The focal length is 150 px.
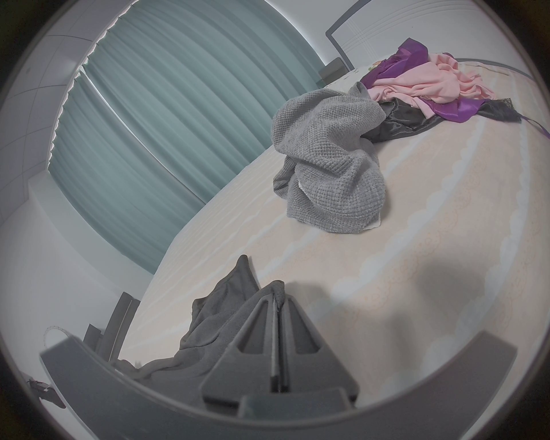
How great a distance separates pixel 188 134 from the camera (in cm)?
109.2

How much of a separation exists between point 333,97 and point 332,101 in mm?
13

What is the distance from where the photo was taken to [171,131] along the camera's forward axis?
41.03 inches

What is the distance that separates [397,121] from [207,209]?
929 mm

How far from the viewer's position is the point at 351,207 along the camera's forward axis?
0.107 metres

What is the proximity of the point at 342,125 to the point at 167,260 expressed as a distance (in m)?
0.971

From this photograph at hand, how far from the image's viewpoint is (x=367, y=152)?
17.5 centimetres

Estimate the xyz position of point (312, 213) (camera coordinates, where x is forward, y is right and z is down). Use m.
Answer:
(0.154, 0.040, -0.007)

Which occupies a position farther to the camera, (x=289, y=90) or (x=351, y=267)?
(x=289, y=90)

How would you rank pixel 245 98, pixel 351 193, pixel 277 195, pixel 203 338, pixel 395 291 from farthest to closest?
pixel 245 98
pixel 277 195
pixel 203 338
pixel 351 193
pixel 395 291

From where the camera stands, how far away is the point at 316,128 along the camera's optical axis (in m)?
0.131

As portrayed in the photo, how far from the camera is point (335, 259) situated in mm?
128

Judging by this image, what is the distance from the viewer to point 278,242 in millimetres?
199

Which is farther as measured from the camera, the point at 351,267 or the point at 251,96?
the point at 251,96

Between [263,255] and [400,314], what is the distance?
0.532 ft

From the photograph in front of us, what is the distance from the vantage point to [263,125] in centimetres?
116.4

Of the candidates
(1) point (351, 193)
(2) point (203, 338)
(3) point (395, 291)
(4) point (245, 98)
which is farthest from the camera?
(4) point (245, 98)

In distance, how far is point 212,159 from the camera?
1249 millimetres

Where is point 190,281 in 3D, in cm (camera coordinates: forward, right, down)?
(30.4, -19.8, 14.4)

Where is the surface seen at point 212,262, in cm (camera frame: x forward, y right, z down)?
(29.2, -13.0, 8.9)

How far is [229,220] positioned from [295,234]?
0.261 meters

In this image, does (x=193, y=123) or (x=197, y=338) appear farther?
(x=193, y=123)

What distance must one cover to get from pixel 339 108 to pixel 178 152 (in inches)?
58.72
